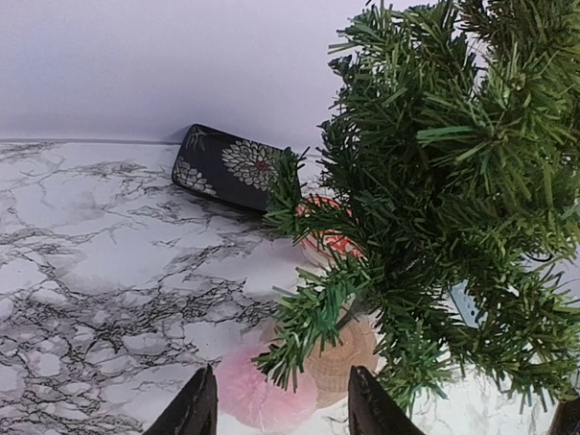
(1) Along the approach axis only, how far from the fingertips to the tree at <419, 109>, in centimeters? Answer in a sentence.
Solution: Moving straight along its axis, the tool tip reaches the level of the tree at <419, 109> after 6.1 centimeters.
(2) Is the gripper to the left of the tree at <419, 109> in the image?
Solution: yep
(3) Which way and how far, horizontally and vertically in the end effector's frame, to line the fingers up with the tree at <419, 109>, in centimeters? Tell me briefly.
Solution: Go 5.5 centimeters right and 7.6 centimeters up.
